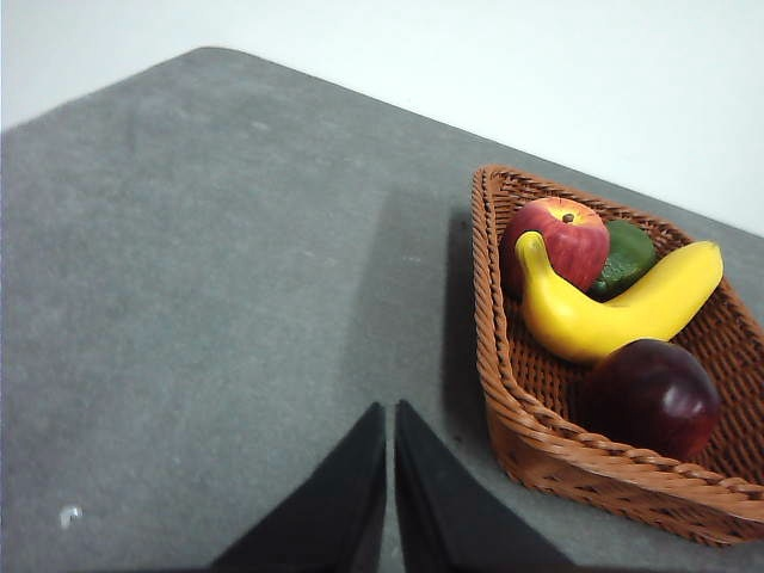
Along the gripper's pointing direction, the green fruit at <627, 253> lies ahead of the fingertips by 10.5 in.
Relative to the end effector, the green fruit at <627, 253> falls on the right.
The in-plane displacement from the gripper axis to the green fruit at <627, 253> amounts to 6.6 in to the right and 1.7 in down.
